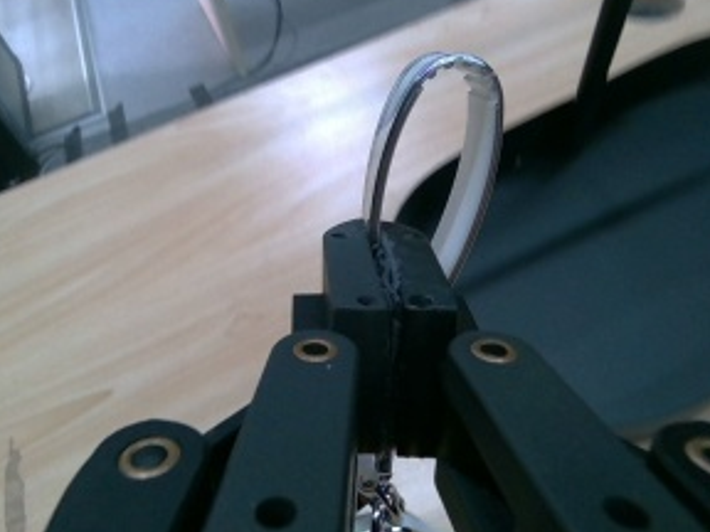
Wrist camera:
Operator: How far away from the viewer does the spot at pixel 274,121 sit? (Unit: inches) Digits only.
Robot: 14.5
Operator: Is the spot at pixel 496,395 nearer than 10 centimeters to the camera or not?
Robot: yes
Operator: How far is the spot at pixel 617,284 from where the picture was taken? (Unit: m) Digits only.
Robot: 0.260
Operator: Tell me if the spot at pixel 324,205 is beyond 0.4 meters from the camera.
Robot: no
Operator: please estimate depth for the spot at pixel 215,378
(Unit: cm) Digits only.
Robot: 25.7
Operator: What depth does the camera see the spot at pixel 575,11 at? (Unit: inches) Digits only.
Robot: 15.7
